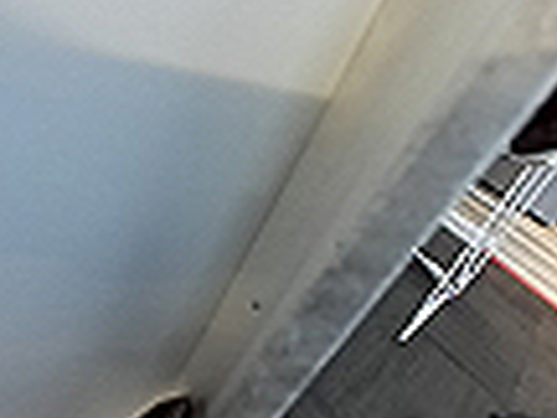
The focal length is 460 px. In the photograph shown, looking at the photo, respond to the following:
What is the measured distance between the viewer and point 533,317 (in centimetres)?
234.4

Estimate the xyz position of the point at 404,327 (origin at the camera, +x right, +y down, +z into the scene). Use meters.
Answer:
(0.485, 0.459, 1.803)

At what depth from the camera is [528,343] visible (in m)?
2.115

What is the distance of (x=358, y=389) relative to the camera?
4.711 ft

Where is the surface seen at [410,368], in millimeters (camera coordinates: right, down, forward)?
(455, 557, 1619)

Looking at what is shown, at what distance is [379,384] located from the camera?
149.5 centimetres

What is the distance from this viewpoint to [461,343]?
1.882m

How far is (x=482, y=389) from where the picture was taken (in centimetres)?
169.5

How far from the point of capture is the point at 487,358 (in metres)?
1.872

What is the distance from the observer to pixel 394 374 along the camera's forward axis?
1563 mm

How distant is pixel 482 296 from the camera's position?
7.459 feet

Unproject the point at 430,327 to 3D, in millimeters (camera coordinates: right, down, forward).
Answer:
(607, 477, 1876)
